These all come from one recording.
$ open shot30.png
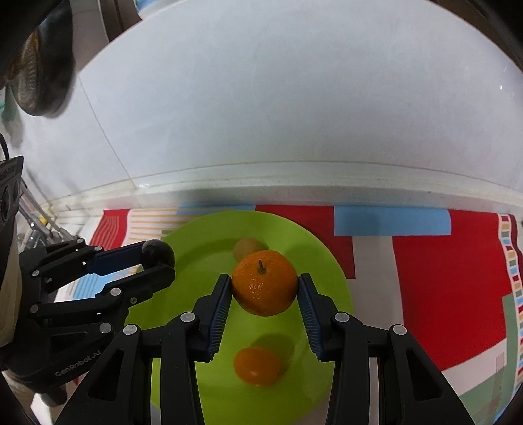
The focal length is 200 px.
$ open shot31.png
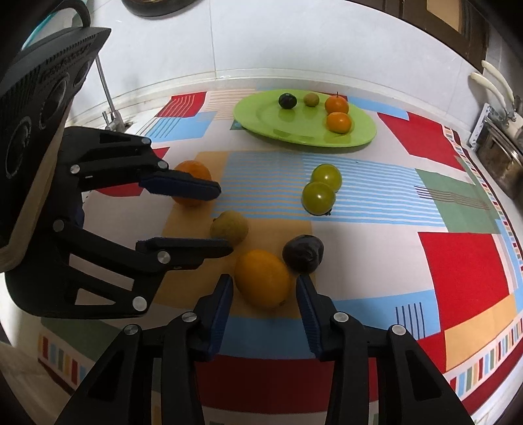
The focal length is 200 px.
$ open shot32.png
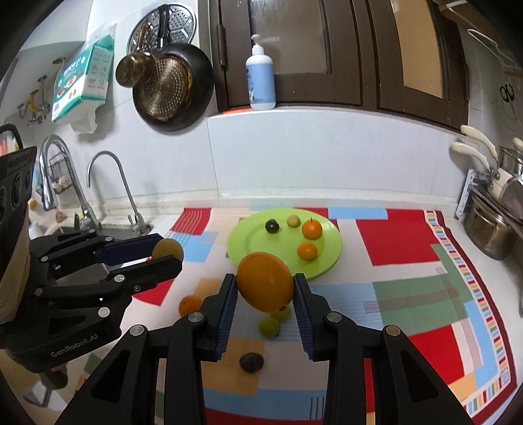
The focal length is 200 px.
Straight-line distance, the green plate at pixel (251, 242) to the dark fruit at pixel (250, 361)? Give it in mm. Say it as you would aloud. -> two hundred forty-two millimetres
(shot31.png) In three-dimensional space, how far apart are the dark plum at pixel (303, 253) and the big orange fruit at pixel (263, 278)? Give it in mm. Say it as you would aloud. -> thirty-two millimetres
